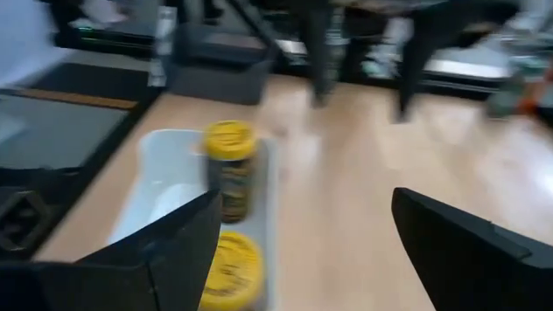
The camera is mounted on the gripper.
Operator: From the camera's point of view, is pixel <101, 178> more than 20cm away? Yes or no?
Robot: yes
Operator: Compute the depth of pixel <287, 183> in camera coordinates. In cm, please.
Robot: 37.2cm from the camera.
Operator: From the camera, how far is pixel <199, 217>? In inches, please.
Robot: Maybe 3.3in.
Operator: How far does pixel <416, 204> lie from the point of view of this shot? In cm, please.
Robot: 9.0cm or so.
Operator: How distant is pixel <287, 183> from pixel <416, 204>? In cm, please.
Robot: roughly 28.5cm
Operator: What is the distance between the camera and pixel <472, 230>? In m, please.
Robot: The camera is 0.070m from pixel <472, 230>.
